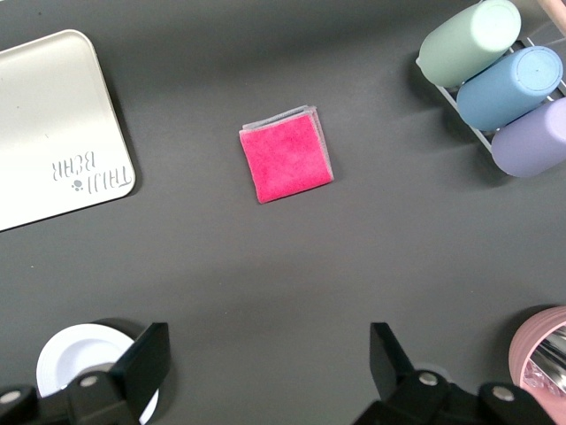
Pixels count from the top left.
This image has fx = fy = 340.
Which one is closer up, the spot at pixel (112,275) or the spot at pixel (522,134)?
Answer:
Comparing how far the spot at pixel (112,275) and the spot at pixel (522,134) are from the camera, the nearer is the spot at pixel (522,134).
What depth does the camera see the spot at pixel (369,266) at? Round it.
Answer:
Seen from the camera, the spot at pixel (369,266) lies at a depth of 0.56 metres.
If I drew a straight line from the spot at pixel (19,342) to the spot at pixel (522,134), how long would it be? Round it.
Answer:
In the real scene, the spot at pixel (19,342) and the spot at pixel (522,134) are separated by 0.88 metres, point to point.
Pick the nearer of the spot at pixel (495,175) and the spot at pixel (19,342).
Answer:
From the camera's viewpoint, the closer of the spot at pixel (495,175) and the spot at pixel (19,342) is the spot at pixel (495,175).
